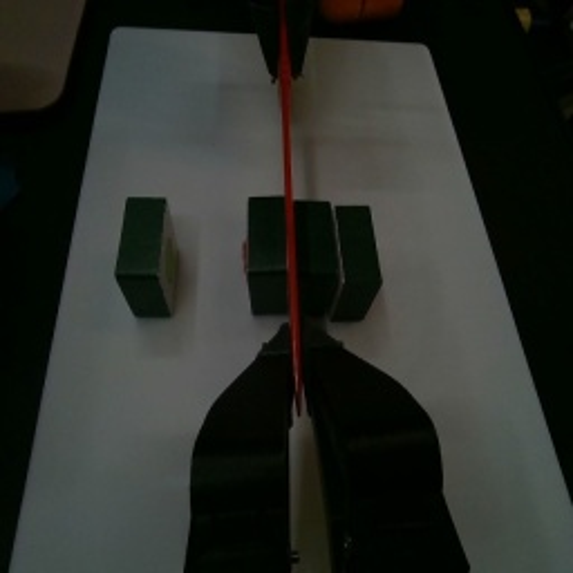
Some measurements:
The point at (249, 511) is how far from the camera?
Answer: 7.1 cm.
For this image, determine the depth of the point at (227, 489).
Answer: 7.0 cm.
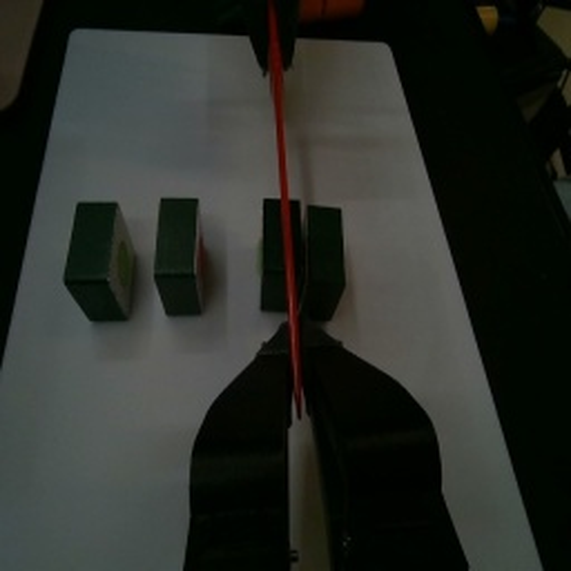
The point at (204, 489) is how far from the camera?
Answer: 7.0 cm.
